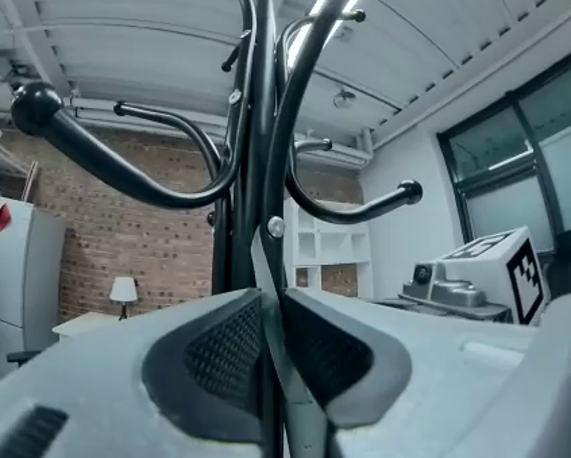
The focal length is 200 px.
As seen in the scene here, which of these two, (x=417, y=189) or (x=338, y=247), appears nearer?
(x=417, y=189)

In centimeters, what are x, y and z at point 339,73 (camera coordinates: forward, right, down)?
(148.1, 51.4, -137.7)

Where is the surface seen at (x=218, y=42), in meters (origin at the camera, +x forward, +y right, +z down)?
(1.105, -0.512, -1.405)

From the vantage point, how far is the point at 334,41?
1.145 m

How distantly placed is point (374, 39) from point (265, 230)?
188.7 centimetres

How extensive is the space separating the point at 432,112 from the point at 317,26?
247.2cm

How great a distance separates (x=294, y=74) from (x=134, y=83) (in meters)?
2.329

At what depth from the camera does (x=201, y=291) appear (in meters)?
1.786

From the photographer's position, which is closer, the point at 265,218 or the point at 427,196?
the point at 265,218

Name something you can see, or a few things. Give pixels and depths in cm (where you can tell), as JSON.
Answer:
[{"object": "coat stand", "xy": [263, 118], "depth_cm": 13.4}, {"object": "thin pale strap", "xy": [269, 283]}]

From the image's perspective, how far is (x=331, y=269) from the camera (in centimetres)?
230.7

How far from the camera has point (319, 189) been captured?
2.431 metres

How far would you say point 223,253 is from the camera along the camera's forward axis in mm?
133

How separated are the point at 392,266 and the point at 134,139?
311.6 centimetres

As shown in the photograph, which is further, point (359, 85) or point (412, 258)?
point (412, 258)

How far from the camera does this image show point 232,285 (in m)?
0.139

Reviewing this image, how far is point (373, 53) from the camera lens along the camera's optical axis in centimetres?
123.5

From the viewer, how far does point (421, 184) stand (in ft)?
6.339
